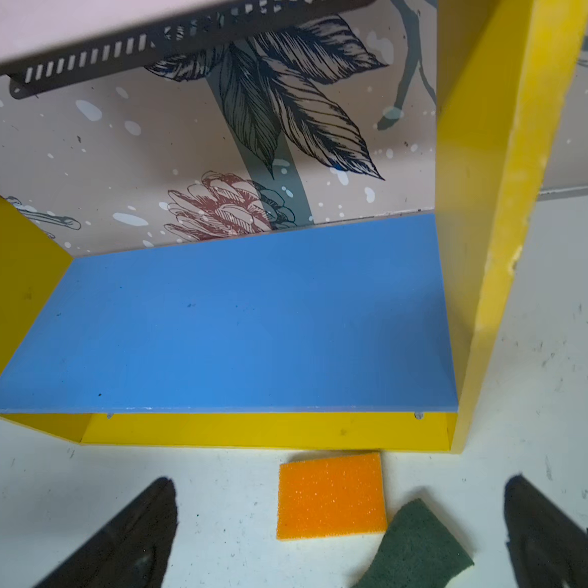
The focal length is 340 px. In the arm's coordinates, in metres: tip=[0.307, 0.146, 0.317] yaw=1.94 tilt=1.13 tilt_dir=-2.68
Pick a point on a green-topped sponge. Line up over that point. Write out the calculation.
Green-topped sponge: pixel (420, 557)
Going straight down, the gripper lands at: (401, 556)
Offset right in the image ~ 0.017 m
Offset up in the image ~ -0.001 m
Image right, in the arm's axes = (cos(yaw), sin(yaw)) = (cos(1.94), sin(1.94)) = (-0.361, 0.933)
Image up, in the arm's axes = (-sin(yaw), cos(yaw)) = (-0.933, -0.361)
Move = offset right * image right + offset up * image up = 0.017 * (-0.361, 0.933) + (-0.001) * (-0.933, -0.361) = (-0.005, 0.016) m
Target = tip + move = (0.307, 0.146) + (-0.005, 0.016) = (0.302, 0.162) m
Length of the move = sqrt((-0.005)**2 + 0.016**2) = 0.017 m
Already lined up (within 0.02 m)? 0.017 < 0.02, so yes
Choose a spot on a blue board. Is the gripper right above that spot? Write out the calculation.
Blue board: pixel (299, 319)
Going straight down, the gripper lands at: (401, 556)
Offset right in the image ~ -0.074 m
Offset up in the image ~ 0.174 m
Image right, in the arm's axes = (cos(yaw), sin(yaw)) = (cos(1.94), sin(1.94)) = (-0.361, 0.933)
Image up, in the arm's axes = (-sin(yaw), cos(yaw)) = (-0.933, -0.361)
Move = offset right * image right + offset up * image up = -0.074 * (-0.361, 0.933) + 0.174 * (-0.933, -0.361) = (-0.136, -0.132) m
Target = tip + move = (0.307, 0.146) + (-0.136, -0.132) = (0.171, 0.014) m
Length of the move = sqrt((-0.136)**2 + (-0.132)**2) = 0.190 m
Lined up (within 0.02 m)? 0.190 >= 0.02, so no
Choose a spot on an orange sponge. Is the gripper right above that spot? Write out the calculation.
Orange sponge: pixel (329, 491)
Going straight down, the gripper lands at: (401, 556)
Offset right in the image ~ -0.071 m
Offset up in the image ~ 0.053 m
Image right, in the arm's axes = (cos(yaw), sin(yaw)) = (cos(1.94), sin(1.94)) = (-0.361, 0.933)
Image up, in the arm's axes = (-sin(yaw), cos(yaw)) = (-0.933, -0.361)
Move = offset right * image right + offset up * image up = -0.071 * (-0.361, 0.933) + 0.053 * (-0.933, -0.361) = (-0.024, -0.085) m
Target = tip + move = (0.307, 0.146) + (-0.024, -0.085) = (0.283, 0.061) m
Length of the move = sqrt((-0.024)**2 + (-0.085)**2) = 0.088 m
Lined up (within 0.02 m)? 0.088 >= 0.02, so no
